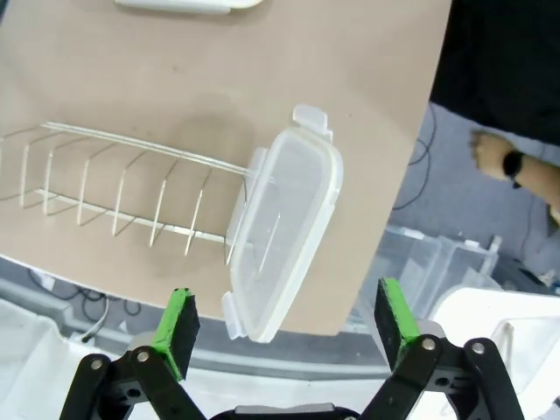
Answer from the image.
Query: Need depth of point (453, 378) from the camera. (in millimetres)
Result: 85 mm
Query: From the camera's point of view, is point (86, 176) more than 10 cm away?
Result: Yes
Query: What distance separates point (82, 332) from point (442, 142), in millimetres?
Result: 1943 mm
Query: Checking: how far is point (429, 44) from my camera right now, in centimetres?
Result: 33.9 cm
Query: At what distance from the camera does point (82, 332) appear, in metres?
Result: 1.313 m
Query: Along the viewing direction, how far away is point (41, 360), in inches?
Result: 41.1 in
